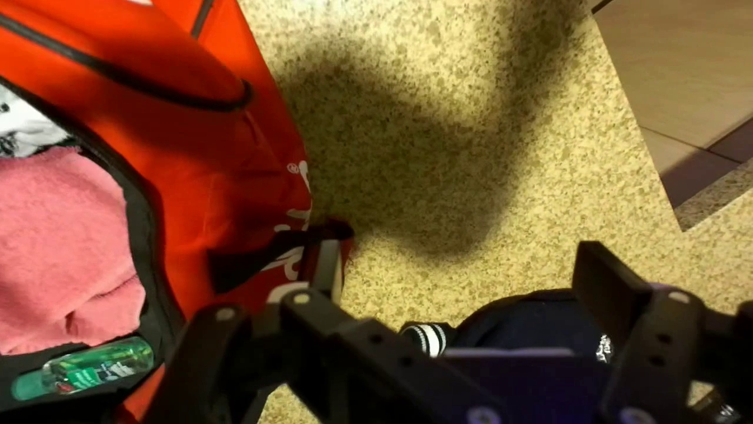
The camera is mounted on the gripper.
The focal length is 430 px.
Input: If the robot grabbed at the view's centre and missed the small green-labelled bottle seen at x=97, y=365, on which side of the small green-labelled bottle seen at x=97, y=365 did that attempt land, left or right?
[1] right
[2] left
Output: 1
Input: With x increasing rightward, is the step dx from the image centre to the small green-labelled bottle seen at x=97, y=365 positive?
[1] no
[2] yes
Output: 1
